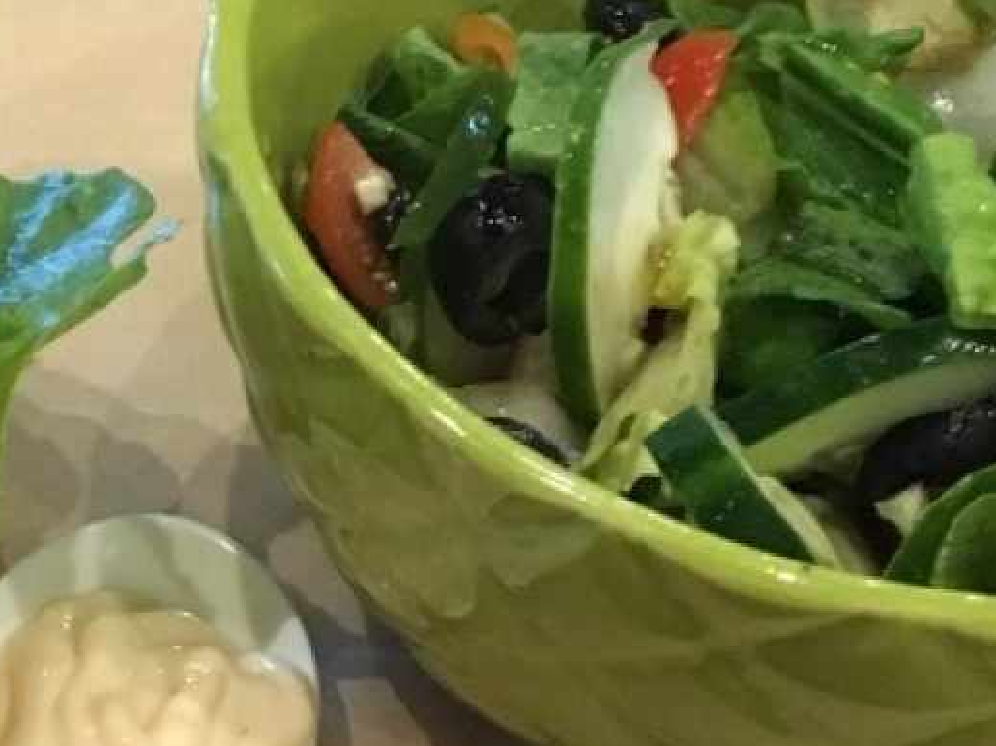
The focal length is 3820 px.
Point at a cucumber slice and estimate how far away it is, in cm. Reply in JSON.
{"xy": [612, 227], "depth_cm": 44.0}
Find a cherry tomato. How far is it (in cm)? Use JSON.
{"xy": [347, 221], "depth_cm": 46.5}
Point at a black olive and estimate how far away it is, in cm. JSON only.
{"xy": [993, 431], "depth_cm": 43.4}
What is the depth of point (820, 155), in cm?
46.5
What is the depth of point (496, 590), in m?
0.422
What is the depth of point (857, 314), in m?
0.446
